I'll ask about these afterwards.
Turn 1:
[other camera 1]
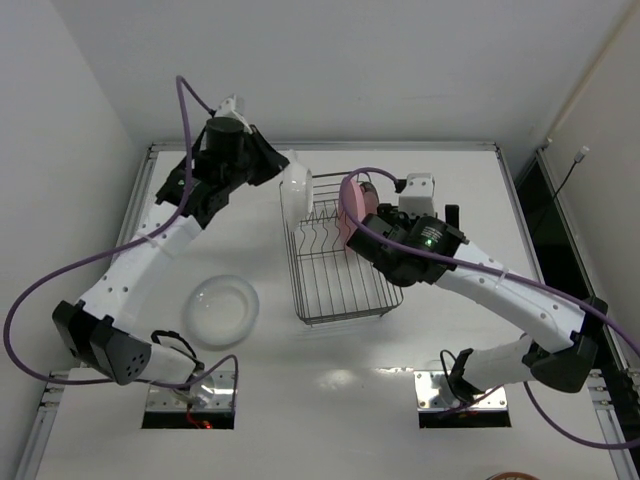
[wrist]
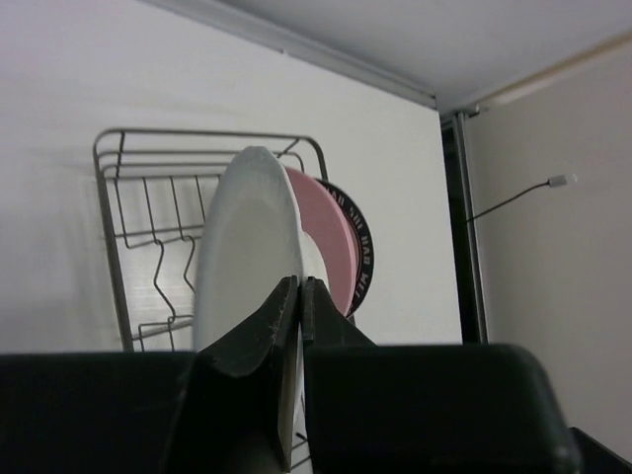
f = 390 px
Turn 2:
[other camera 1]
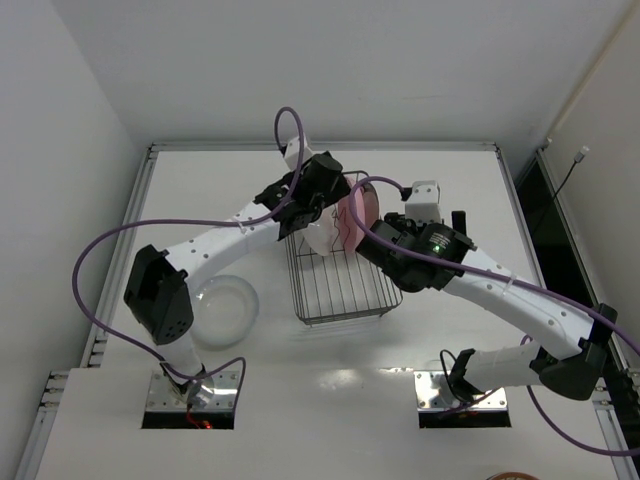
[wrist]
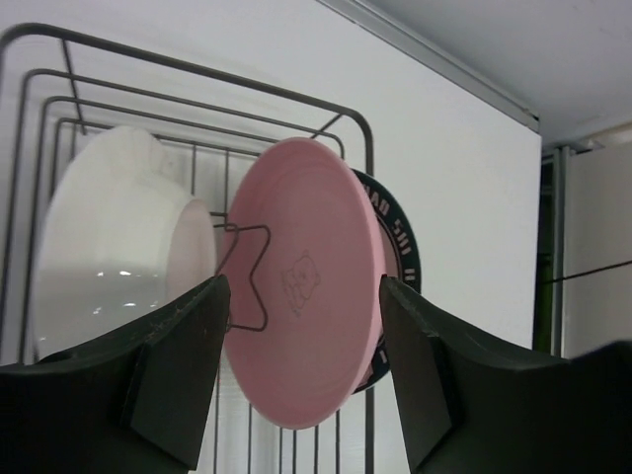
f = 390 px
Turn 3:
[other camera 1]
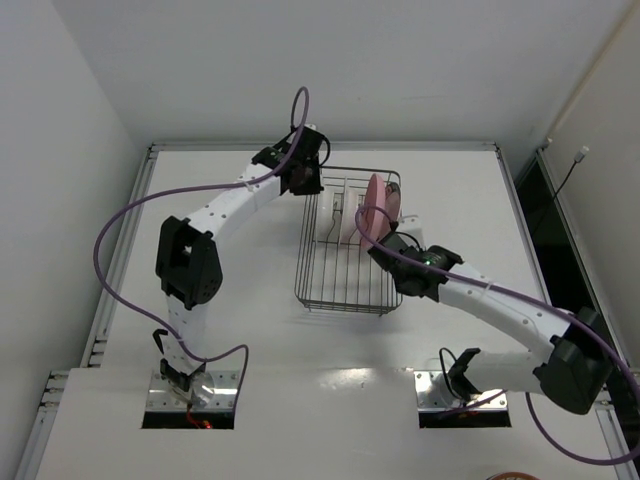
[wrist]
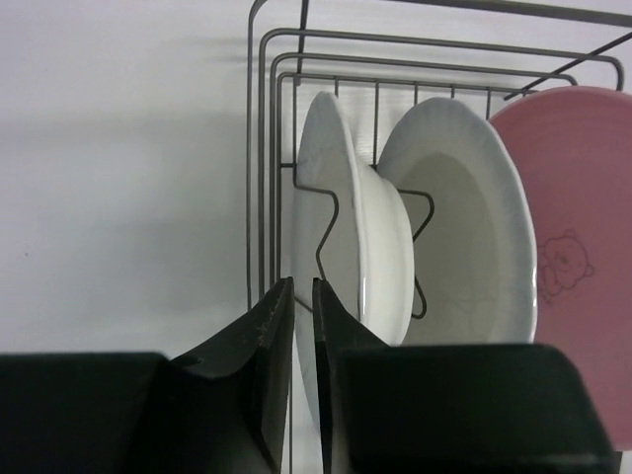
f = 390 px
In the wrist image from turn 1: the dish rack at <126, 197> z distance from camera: 43.0 centimetres
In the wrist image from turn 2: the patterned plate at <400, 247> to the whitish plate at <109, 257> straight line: 17.9 centimetres
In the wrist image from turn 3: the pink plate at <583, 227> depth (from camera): 20.8 centimetres
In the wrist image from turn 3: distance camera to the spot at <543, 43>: 31.3 centimetres
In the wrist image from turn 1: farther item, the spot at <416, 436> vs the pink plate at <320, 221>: the pink plate at <320, 221>
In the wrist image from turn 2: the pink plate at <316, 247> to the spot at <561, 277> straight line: 71.9 centimetres
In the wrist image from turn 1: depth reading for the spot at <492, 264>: 97.2 centimetres
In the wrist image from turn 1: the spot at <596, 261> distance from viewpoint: 80.2 centimetres
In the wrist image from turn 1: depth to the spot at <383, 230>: 69.1 centimetres
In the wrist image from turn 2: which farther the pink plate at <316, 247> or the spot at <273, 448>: the spot at <273, 448>
